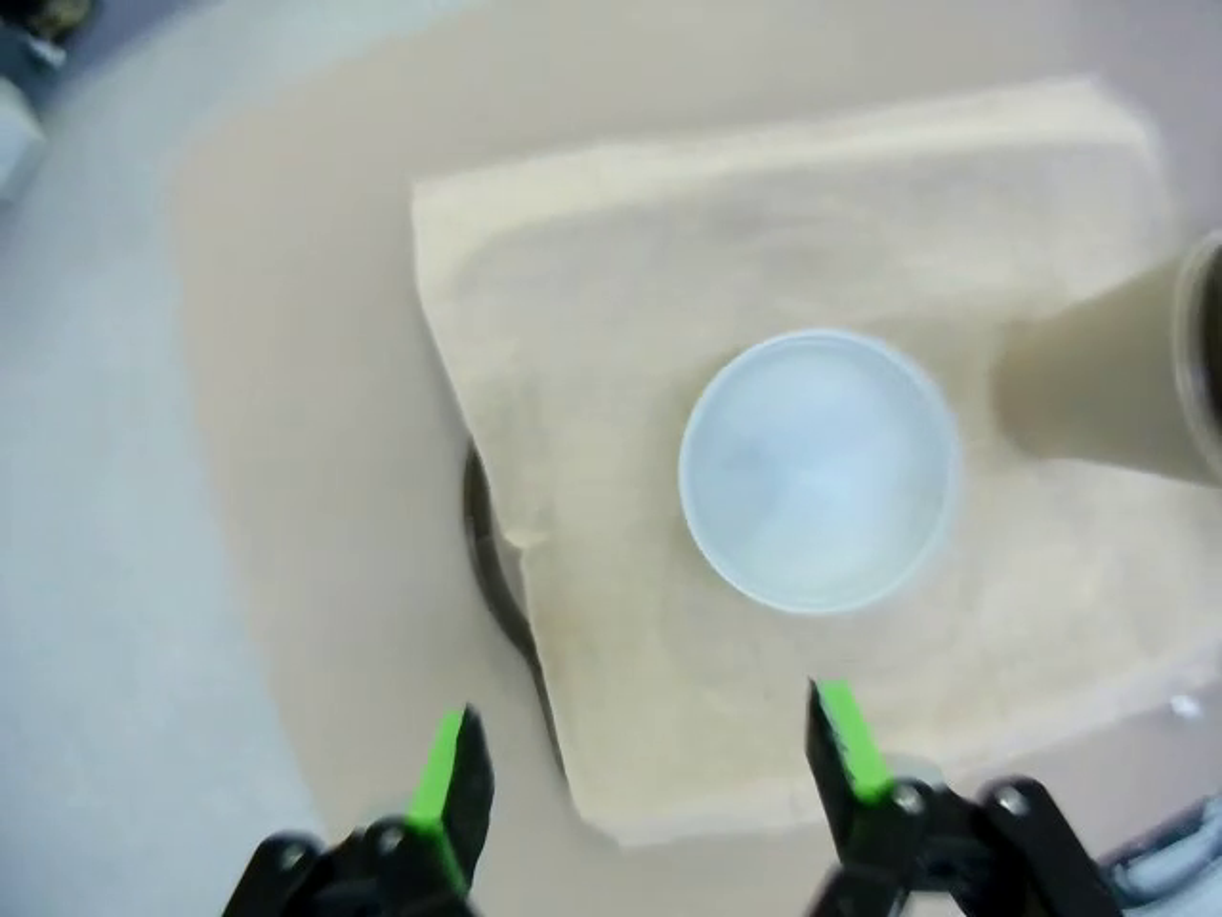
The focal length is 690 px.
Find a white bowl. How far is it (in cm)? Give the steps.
Location: (821, 459)
Opposite edges: (820, 331), (820, 614)
Apparent size = 614 − 331 = 283 px
True size ≈ 12.9 cm
Distance = focal length × true size / apparent size = 690 × 12.9 / 283 = 31.5 cm
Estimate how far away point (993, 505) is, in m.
0.32
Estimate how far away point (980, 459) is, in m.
0.32
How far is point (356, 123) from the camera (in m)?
0.31
